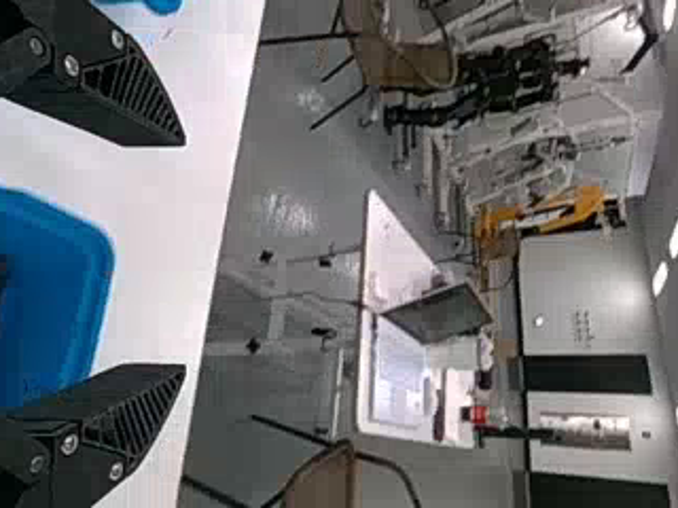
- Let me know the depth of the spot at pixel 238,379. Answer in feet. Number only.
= 5.7
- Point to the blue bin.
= 66,265
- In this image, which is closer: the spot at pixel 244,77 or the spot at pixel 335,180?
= spot at pixel 244,77
